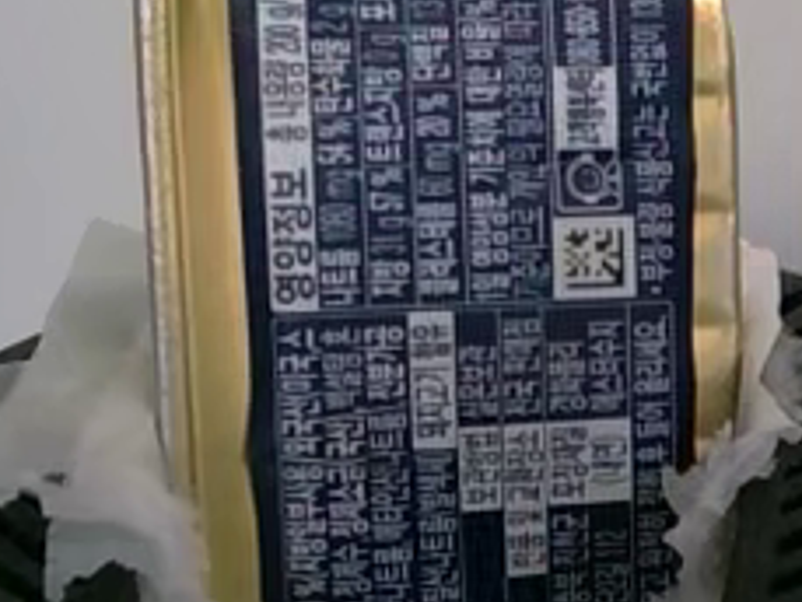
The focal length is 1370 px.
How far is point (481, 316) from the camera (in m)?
0.105
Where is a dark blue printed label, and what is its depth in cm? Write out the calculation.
Location: (464, 43)
Endpoints: (253, 370), (687, 351)
Size in pixels = sqrt((687 - 253)^2 + (370 - 351)^2) = 434 px
Real size: about 3.3 cm
Depth = focal length * real size / size in pixels = 1370 * 3.3 / 434 = 10.4 cm
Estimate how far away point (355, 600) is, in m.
0.106
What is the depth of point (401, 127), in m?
0.103
